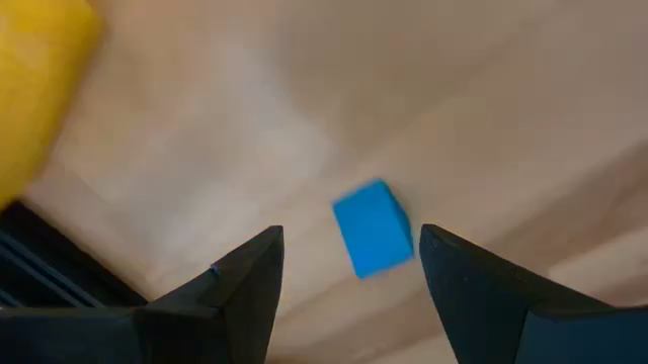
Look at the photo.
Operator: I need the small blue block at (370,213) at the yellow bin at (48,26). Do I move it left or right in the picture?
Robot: Left
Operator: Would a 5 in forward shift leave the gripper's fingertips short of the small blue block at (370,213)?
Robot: Nope
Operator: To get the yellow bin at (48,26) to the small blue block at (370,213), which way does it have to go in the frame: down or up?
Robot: Down
